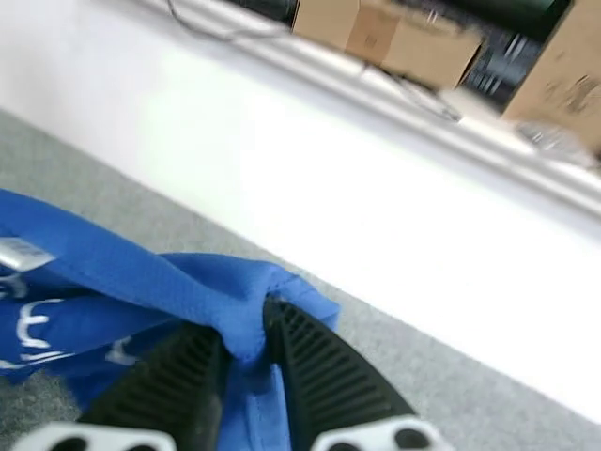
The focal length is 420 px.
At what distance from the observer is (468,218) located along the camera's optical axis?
0.488 m

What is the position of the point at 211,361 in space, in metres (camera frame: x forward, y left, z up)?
(0.100, 0.023, -0.032)

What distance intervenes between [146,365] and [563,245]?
49.0 centimetres

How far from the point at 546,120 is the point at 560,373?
312 mm

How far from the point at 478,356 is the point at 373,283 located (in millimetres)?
165

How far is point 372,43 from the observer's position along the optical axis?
436 millimetres

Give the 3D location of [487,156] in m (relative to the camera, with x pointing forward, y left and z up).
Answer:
(0.445, -0.189, 0.073)

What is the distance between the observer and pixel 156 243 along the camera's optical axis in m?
0.503

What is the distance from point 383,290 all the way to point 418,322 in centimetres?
6.3

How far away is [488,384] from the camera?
0.521 metres

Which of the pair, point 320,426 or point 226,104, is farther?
point 226,104

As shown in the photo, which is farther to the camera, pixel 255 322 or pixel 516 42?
pixel 516 42

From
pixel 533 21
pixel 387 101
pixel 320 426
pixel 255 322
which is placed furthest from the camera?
pixel 533 21

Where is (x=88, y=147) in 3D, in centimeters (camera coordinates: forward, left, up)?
(61.6, 31.7, 11.4)

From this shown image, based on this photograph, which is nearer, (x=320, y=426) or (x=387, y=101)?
(x=320, y=426)

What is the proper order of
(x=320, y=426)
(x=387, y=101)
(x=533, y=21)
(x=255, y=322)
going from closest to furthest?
1. (x=320, y=426)
2. (x=255, y=322)
3. (x=387, y=101)
4. (x=533, y=21)

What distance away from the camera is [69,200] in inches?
20.04

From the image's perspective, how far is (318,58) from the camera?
44.8 centimetres

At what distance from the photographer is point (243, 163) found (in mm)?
549

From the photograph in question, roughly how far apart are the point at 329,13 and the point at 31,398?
42.8 cm

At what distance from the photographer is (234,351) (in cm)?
11.4

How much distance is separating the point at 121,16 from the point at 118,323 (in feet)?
1.671

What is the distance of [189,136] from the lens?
55.8 cm
